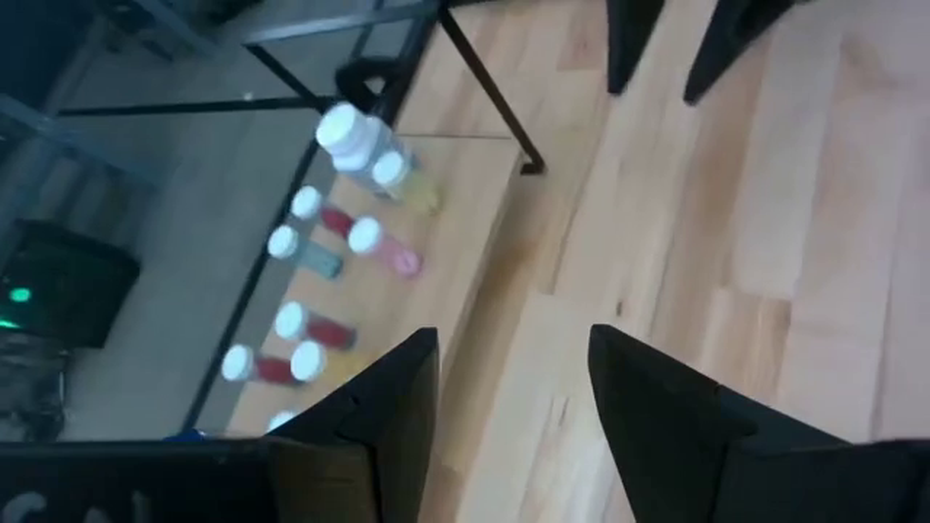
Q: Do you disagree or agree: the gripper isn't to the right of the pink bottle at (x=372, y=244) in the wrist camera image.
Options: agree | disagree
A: disagree
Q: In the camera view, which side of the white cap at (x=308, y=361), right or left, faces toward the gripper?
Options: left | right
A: right
